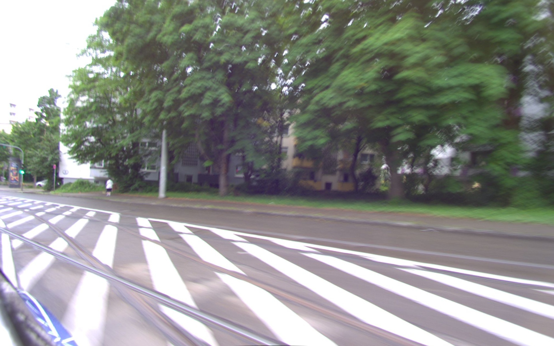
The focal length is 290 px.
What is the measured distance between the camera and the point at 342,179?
126 ft

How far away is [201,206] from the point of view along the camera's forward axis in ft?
54.7

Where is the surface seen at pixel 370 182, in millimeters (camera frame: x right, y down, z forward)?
(10772, 1115, 31755)

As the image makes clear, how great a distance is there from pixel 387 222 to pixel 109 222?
9.92 metres

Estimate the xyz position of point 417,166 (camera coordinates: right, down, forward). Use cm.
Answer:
(1342, -49, 2659)

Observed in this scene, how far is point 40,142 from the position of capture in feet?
130

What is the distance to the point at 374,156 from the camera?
31.5 metres

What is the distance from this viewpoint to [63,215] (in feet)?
40.7

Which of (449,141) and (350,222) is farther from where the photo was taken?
(449,141)

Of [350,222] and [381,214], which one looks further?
[381,214]

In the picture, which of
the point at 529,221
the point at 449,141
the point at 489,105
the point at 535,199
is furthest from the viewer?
the point at 449,141

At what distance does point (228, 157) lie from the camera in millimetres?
21181

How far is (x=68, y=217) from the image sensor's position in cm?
1188

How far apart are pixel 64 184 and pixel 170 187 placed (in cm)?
1791

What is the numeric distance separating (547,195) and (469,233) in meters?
9.98

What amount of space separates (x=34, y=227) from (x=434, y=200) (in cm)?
2275

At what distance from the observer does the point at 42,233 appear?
8.03m

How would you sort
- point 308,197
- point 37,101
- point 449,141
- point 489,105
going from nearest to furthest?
point 489,105 < point 308,197 < point 449,141 < point 37,101

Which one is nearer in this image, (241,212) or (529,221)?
(529,221)

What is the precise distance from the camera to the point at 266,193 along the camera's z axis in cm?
2678

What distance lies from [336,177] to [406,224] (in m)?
28.7

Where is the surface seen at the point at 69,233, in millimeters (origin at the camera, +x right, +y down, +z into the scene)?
(-5726, 1678, 8118)

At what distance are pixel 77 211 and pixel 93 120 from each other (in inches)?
516
